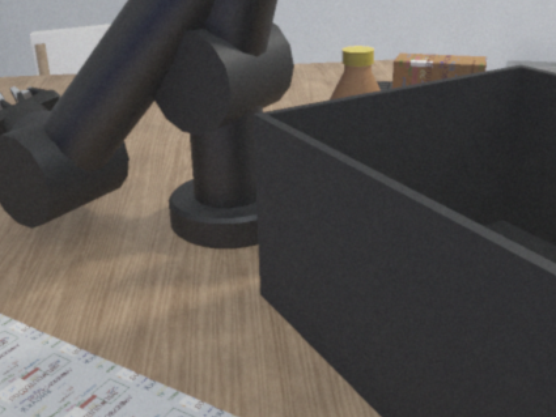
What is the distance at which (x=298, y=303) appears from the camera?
528mm

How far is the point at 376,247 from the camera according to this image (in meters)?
0.412

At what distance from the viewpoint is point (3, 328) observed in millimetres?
553

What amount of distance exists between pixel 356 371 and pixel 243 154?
10.61 inches

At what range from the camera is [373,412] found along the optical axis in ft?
1.505

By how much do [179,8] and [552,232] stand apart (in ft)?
1.383

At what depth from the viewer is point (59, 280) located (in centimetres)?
62.3

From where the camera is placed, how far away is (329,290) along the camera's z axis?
0.478 metres

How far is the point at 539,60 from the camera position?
2.666 metres

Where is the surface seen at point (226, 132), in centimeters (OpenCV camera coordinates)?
(-5.1, -7.5, 64.4)

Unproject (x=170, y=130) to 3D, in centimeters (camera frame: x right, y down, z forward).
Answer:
(-17.1, -12.5, 103.0)

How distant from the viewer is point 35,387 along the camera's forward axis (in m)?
0.486

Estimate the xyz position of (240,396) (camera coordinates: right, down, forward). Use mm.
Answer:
(-27, 134, 474)

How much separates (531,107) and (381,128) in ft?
0.558

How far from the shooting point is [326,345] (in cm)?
50.2
